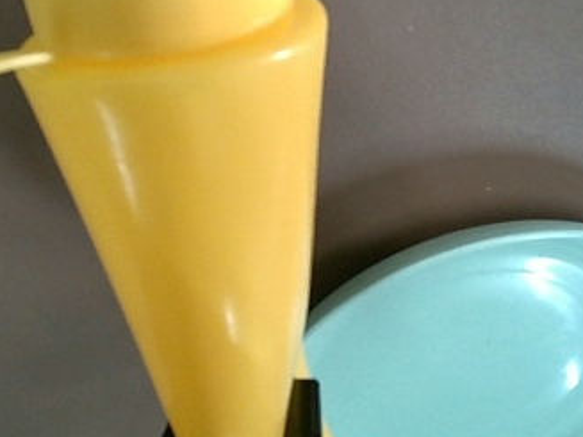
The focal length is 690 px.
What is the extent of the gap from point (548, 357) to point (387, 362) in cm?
7.3

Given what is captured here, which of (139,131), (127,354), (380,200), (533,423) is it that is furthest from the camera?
(533,423)

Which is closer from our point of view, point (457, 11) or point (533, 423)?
point (457, 11)

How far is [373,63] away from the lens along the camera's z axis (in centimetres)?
21.4

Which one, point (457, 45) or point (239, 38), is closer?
point (239, 38)

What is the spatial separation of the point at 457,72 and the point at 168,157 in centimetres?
15.3

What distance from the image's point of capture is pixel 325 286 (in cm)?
26.5

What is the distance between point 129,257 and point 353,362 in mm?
195

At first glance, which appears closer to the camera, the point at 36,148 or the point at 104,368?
the point at 36,148

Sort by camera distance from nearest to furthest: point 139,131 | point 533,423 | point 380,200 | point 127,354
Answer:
1. point 139,131
2. point 380,200
3. point 127,354
4. point 533,423

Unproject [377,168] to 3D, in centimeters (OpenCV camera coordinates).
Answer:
(2.9, -1.7, 23.6)

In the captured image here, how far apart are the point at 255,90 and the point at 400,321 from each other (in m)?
0.196

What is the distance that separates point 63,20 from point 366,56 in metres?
0.138

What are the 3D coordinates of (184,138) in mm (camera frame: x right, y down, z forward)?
(-14, -10, 88)

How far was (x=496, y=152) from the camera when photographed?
240mm

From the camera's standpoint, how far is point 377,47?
211mm

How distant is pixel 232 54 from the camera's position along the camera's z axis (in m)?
0.087

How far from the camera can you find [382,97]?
0.726 feet

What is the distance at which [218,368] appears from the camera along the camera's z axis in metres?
0.109

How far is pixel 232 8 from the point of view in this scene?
0.087 m

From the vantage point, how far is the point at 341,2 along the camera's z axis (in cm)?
20.1

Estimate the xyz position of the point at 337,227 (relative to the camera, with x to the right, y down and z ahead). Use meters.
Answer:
(0.017, 0.003, 0.249)
